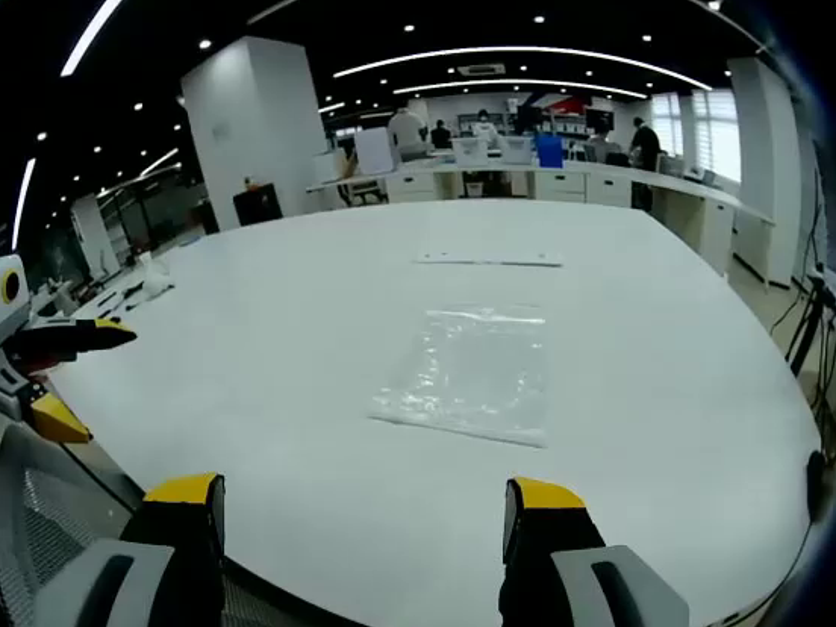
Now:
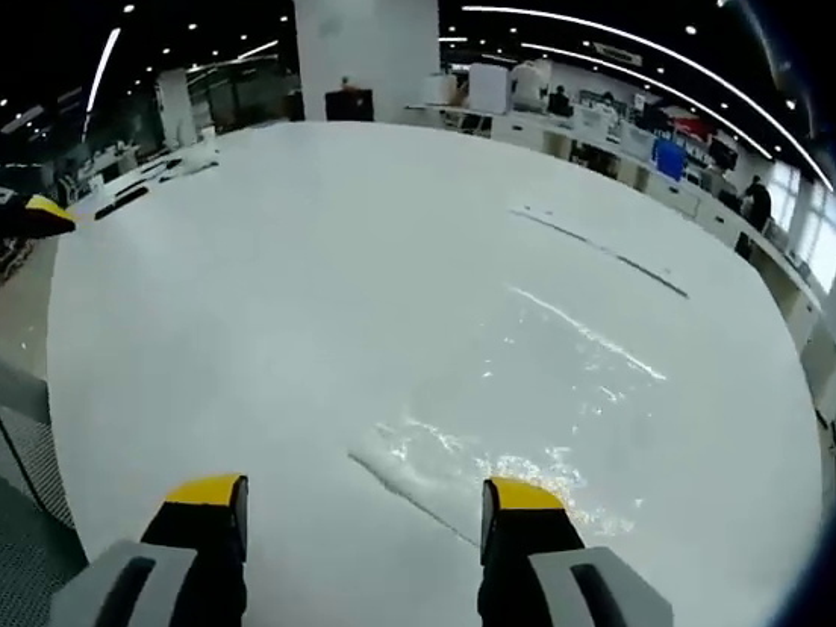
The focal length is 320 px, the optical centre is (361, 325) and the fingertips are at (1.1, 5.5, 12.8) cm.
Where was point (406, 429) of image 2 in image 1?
[376, 408]
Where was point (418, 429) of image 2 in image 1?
[385, 406]
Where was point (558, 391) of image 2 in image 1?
[473, 367]
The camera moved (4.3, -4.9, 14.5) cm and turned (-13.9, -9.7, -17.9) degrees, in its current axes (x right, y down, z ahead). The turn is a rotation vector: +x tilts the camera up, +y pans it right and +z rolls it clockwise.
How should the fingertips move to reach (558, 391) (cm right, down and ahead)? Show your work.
Match in image 1: (473, 367)
Lens distortion: too large to triangulate
Depth ≈ 18.7 cm
Right of the camera ≈ 13.5 cm
Down from the camera ≈ 4.5 cm
Offset = (right, down, depth) − fingertips = (13.5, 4.5, 18.7) − (1.1, 5.5, 12.8) = (12.4, -1.0, 5.9) cm
Between the fingers? no
